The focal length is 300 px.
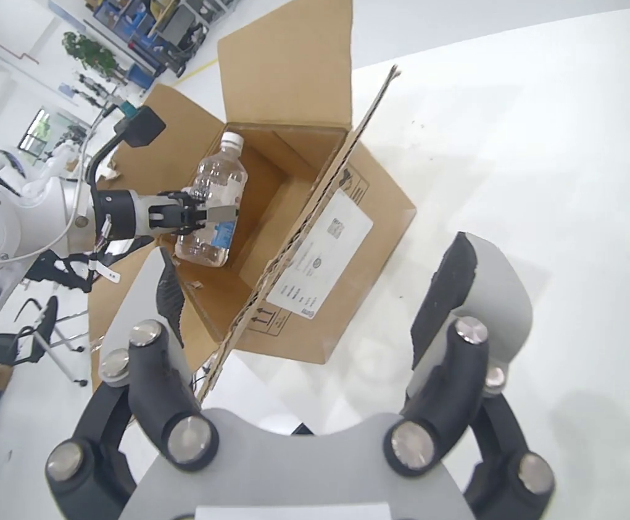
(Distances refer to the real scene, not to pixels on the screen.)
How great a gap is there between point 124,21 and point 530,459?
607.5cm

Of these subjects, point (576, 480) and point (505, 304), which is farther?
point (576, 480)

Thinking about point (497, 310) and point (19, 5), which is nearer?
point (497, 310)

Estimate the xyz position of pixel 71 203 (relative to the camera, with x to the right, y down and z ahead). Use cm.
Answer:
(-23.2, -5.3, 26.4)

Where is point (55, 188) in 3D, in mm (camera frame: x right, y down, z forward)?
(-245, -67, 259)

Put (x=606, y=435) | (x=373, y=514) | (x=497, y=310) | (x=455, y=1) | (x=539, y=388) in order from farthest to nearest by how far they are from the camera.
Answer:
(x=455, y=1)
(x=539, y=388)
(x=606, y=435)
(x=497, y=310)
(x=373, y=514)

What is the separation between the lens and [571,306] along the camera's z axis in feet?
0.749

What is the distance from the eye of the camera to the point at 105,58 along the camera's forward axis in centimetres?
433.0

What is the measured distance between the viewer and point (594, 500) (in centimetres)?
17.9

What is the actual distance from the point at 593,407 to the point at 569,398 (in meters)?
0.015

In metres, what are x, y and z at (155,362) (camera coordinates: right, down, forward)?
(-0.040, 0.026, 0.073)

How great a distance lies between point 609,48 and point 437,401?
0.417 metres

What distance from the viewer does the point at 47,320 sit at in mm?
2016

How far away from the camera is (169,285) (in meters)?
0.102

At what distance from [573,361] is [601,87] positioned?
0.263m

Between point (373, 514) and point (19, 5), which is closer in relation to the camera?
point (373, 514)

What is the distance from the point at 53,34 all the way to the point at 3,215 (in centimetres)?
662.1

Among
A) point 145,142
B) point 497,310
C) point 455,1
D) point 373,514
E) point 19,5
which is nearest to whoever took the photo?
point 373,514

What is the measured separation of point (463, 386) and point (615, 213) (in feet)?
0.889

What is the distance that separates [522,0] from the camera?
3.912 ft

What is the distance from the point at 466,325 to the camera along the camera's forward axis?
0.249ft

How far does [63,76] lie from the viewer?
4.445 meters

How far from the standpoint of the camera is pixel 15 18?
377.2 cm
